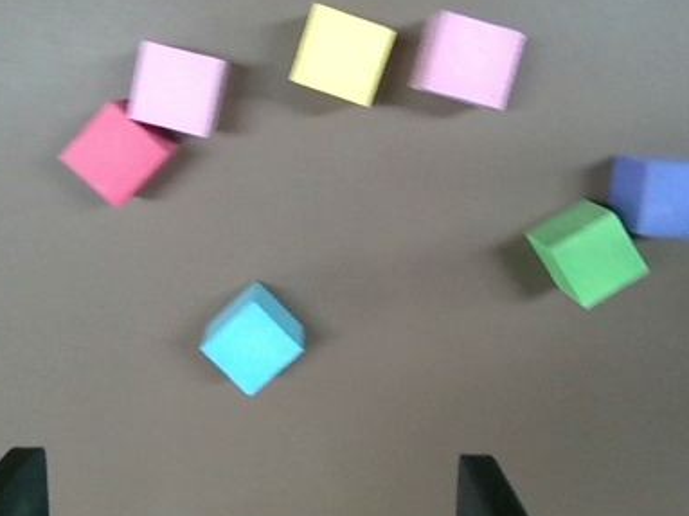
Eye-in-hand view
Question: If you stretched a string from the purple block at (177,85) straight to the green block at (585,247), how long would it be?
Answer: 34.8 centimeters

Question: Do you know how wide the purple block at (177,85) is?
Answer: 6.8 centimeters

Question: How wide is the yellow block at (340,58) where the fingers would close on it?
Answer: 6.5 centimeters

